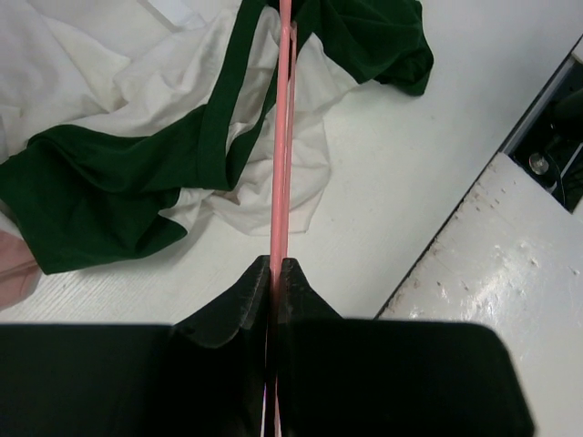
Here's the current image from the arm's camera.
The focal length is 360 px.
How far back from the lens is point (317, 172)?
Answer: ~39.2 centimetres.
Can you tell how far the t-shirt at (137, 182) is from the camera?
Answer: ~30.2 centimetres.
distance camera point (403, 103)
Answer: ~45.0 centimetres.
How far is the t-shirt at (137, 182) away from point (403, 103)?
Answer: ~33.4 centimetres.
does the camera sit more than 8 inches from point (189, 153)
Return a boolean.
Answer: True
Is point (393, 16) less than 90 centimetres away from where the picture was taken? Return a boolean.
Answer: True
